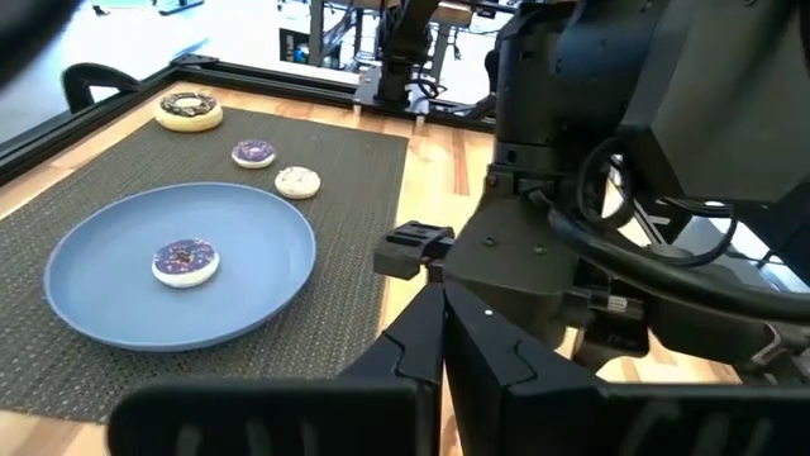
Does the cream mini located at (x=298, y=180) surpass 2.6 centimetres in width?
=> Yes
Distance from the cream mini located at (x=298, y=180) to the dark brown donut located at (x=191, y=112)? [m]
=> Approx. 0.23 metres
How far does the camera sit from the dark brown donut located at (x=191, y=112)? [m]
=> Approx. 0.59 metres
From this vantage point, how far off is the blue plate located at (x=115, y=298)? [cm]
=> Approx. 33 centimetres
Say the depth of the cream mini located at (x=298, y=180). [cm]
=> Approx. 50 centimetres
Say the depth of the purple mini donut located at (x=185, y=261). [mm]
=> Approx. 356 millimetres
